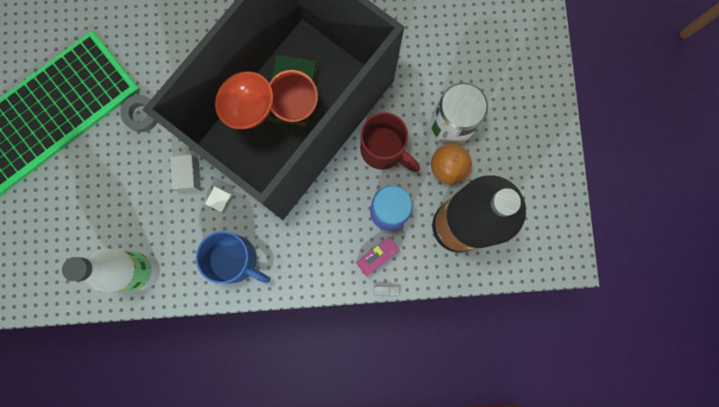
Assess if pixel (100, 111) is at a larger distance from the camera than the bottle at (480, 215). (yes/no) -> Yes.
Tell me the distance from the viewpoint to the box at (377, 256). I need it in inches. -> 36.4 inches.
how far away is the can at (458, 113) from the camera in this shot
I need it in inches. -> 34.6 inches.
